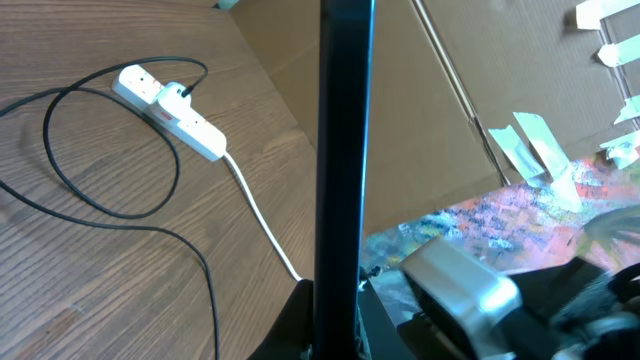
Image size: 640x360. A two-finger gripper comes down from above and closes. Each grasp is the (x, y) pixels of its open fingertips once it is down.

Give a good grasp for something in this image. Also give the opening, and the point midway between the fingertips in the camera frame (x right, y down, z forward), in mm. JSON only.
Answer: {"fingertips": [[31, 115], [56, 125]], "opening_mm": 23, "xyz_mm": [-302, -65, 351]}

